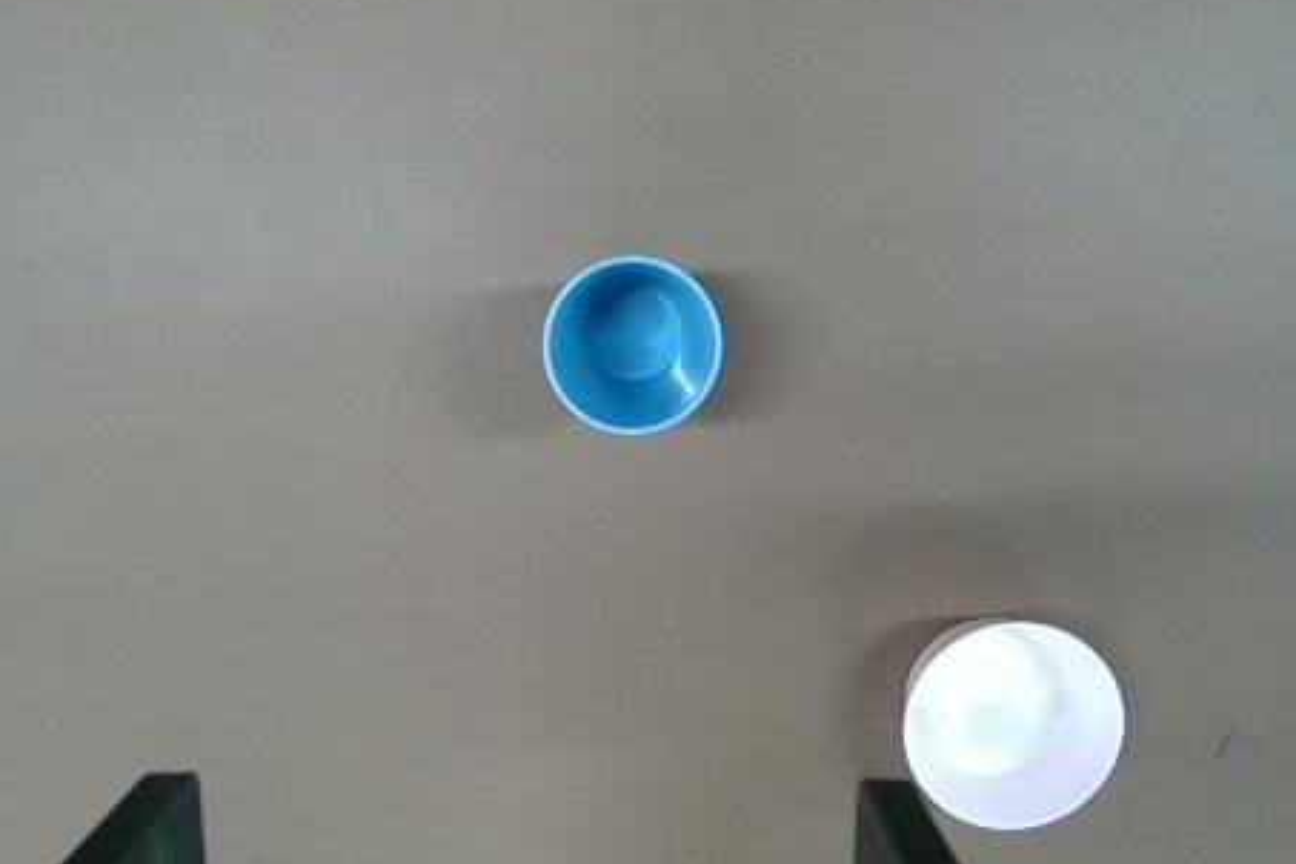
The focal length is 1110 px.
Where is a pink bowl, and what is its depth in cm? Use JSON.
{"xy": [1017, 719], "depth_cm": 62.9}
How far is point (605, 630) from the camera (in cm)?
64.4
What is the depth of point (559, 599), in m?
0.642
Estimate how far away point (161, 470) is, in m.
0.640
